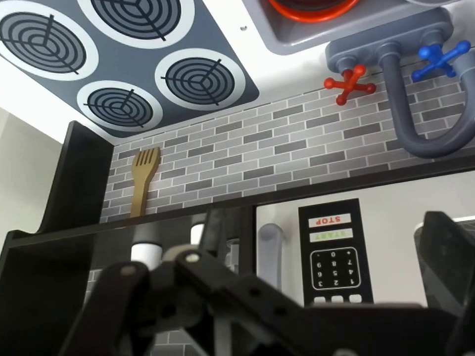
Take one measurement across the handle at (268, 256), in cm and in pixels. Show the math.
True size: about 1.8 cm
Edges: (257, 256), (281, 256)
Size in pixels = 281 - 257 = 24 px
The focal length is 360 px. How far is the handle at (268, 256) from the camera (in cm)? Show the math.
Distance = focal length * true size / size in pixels = 360 * 1.8 / 24 = 27.0 cm
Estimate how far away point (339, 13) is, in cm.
38.1
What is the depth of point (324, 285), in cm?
26.2
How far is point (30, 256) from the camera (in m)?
0.444
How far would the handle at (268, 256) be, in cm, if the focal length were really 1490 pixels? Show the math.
Distance = focal length * true size / size in pixels = 1490 * 1.8 / 24 = 111.8 cm
